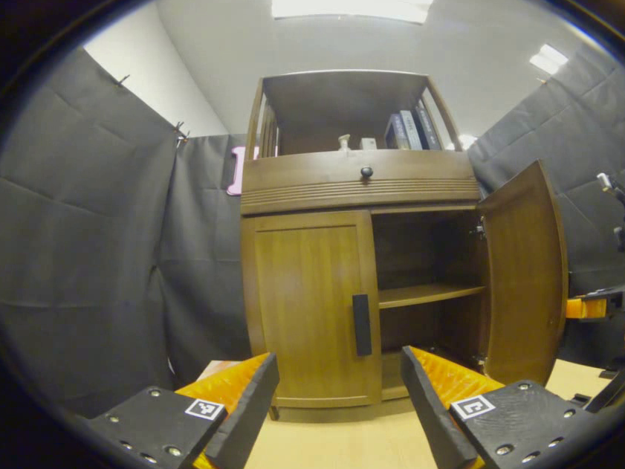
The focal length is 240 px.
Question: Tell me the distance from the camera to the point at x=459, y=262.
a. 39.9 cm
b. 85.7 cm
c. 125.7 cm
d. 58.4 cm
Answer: d

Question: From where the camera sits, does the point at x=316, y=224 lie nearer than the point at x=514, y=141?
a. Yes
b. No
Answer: a

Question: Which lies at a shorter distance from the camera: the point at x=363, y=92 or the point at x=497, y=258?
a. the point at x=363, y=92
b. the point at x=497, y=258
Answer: b

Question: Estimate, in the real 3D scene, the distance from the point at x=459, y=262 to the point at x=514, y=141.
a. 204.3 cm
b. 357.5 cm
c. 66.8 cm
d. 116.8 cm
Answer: c

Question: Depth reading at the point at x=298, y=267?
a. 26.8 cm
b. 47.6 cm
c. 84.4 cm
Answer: b

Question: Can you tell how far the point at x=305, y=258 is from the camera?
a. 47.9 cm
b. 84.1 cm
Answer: a

